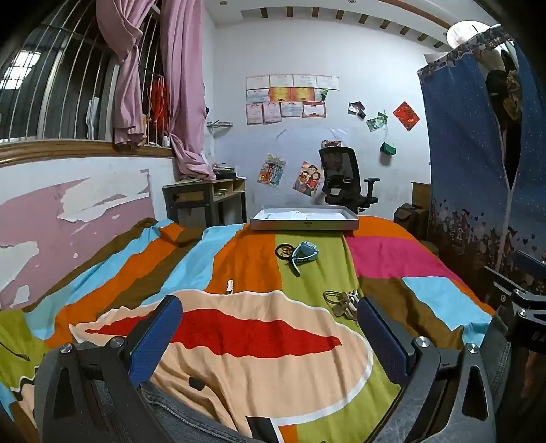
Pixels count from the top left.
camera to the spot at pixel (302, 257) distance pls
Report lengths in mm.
561 millimetres

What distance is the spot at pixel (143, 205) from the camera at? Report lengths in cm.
114.5 centimetres

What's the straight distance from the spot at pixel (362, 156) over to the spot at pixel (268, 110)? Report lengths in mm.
1288 millimetres

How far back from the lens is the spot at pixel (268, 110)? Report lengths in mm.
2217 millimetres

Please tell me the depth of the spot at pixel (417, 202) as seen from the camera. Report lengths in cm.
158.5 centimetres

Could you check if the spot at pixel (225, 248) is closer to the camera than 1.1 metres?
Yes

